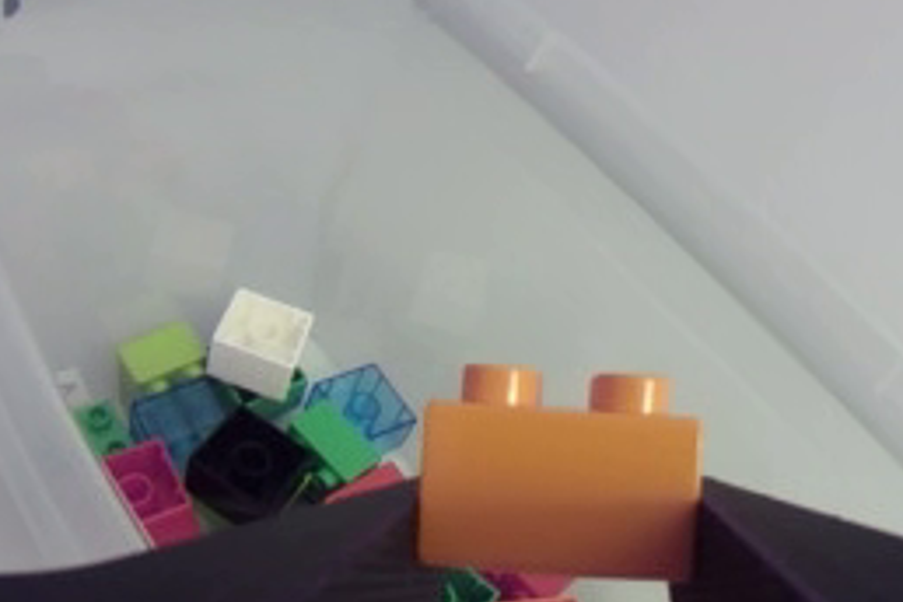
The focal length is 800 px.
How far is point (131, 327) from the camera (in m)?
0.263
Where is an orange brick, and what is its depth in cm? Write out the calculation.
Position in the image: (561, 481)
Edge pixels: (422, 465), (701, 482)
Span in the image = √((701 - 422)² + (482 - 465)²) = 280 px
Actual span ≈ 3.0 cm
Depth = focal length × actual span / span in the image = 800 × 3.0 / 280 = 8.6 cm
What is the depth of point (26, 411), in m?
0.091
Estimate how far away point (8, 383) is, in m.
0.092
